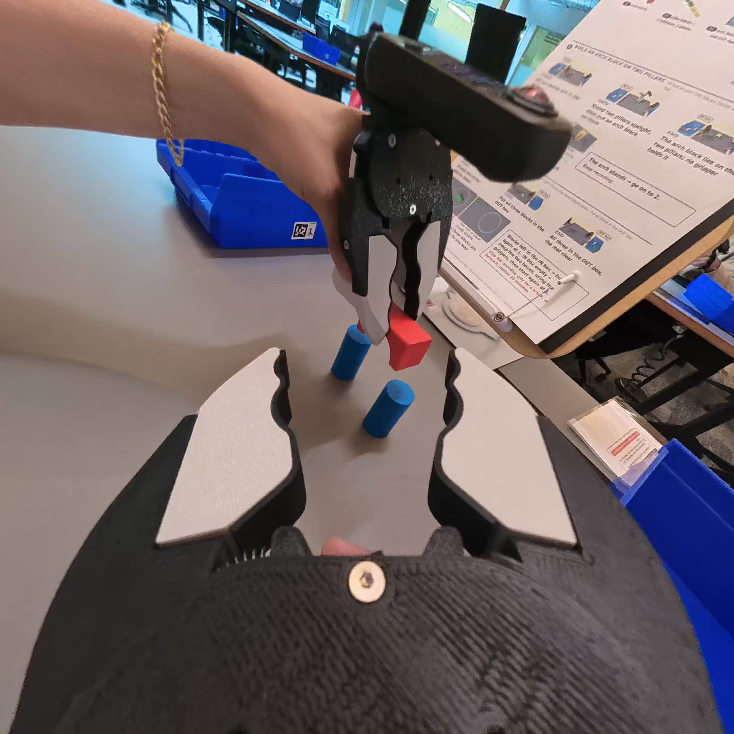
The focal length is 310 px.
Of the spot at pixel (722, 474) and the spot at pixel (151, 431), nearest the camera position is the spot at pixel (151, 431).
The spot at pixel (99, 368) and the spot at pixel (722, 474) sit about 2595 mm from each other.
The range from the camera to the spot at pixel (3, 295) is 273 mm.
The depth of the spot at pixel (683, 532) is 325 mm.
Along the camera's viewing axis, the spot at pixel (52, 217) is 356 mm out.
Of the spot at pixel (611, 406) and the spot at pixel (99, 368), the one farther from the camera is the spot at pixel (611, 406).
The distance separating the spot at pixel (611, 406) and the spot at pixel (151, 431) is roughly 662 mm.
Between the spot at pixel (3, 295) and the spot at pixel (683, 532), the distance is 700 mm.
